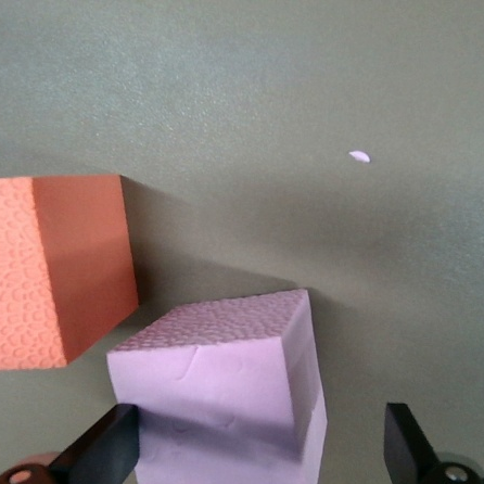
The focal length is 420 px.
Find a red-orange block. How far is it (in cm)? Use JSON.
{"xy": [38, 282], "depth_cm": 12.6}
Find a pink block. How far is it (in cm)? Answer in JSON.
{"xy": [221, 374], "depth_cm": 13.6}
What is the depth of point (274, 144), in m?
0.174
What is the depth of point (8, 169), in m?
0.178
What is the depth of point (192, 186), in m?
0.179
